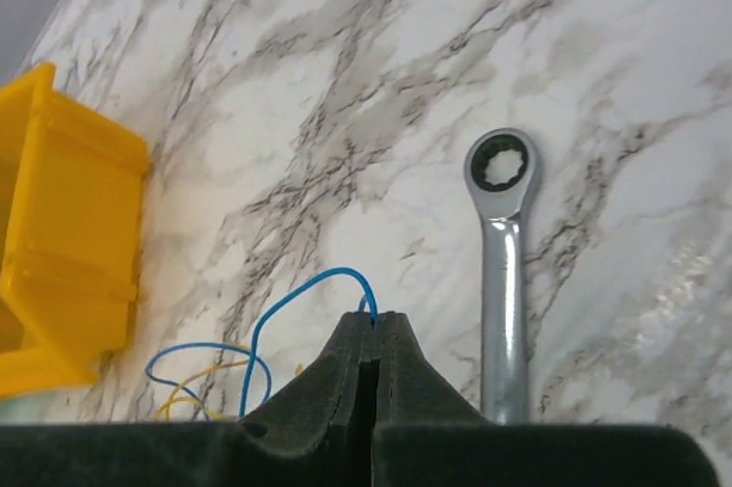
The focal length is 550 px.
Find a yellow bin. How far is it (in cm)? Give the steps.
Location: (45, 174)
Edges: (47, 65), (47, 386)
Size in pixels = 386 - 65 = 321 px
Real size ~ 18.2 cm
Depth = focal length * real size / size in pixels = 550 * 18.2 / 321 = 31.2 cm
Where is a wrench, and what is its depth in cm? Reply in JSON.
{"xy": [500, 204], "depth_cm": 22.9}
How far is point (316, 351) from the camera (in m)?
0.271
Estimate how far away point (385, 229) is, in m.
0.266
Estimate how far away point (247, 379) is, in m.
0.287
